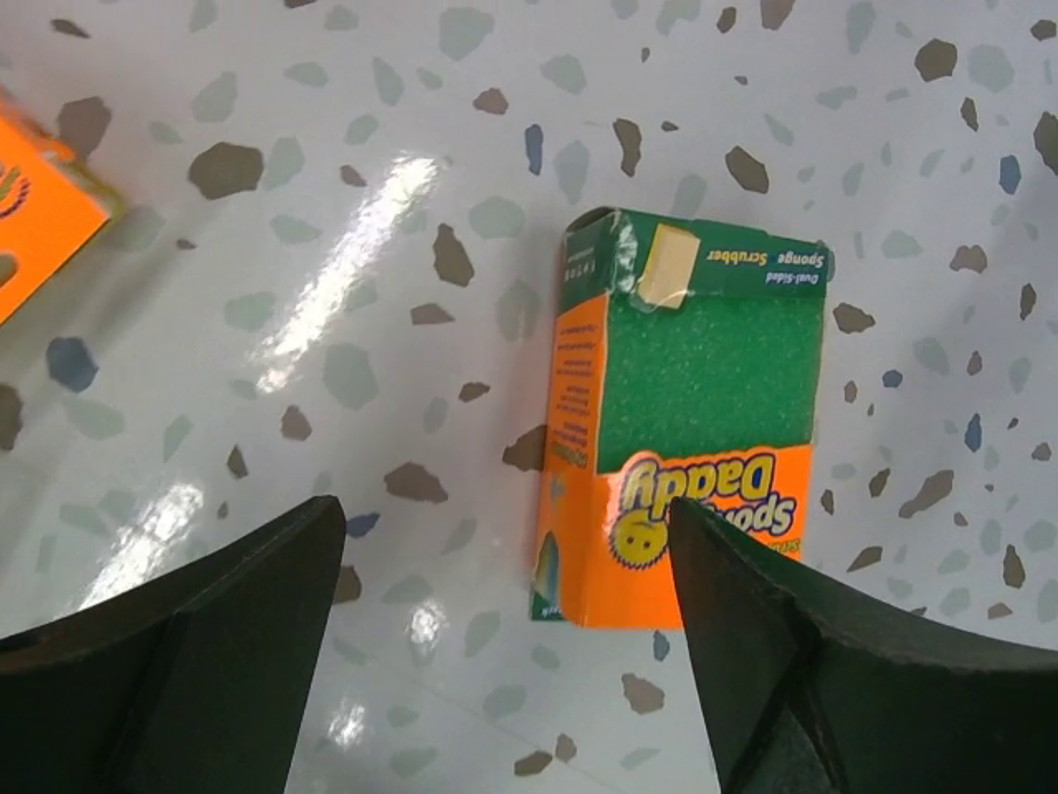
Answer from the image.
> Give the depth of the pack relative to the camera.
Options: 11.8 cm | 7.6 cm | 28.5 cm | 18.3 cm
18.3 cm
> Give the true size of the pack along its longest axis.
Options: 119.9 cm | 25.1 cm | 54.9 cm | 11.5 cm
11.5 cm
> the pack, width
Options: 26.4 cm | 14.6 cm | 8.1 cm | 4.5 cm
8.1 cm
